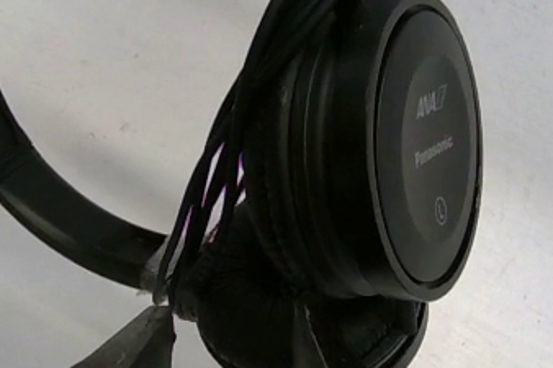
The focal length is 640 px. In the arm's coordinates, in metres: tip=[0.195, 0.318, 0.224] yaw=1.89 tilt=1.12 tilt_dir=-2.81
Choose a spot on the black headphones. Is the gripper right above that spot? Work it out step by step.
Black headphones: at (349, 113)
Where the gripper would land: (236, 334)
Offset right in the picture ≈ 0.026 m
Offset up in the picture ≈ 0.037 m
Picture right, in the arm's axes = (cos(yaw), sin(yaw)) = (cos(1.89), sin(1.89)) = (-0.314, 0.949)
Picture up, in the arm's axes = (-sin(yaw), cos(yaw)) = (-0.949, -0.314)
Move = offset right * picture right + offset up * picture up = 0.026 * (-0.314, 0.949) + 0.037 * (-0.949, -0.314) = (-0.043, 0.013) m
Goal = tip + move = (0.195, 0.318) + (-0.043, 0.013) = (0.152, 0.331) m
Length of the move = sqrt((-0.043)^2 + 0.013^2) = 0.045 m
Lined up (within 0.02 m)? 0.045 >= 0.02, so no
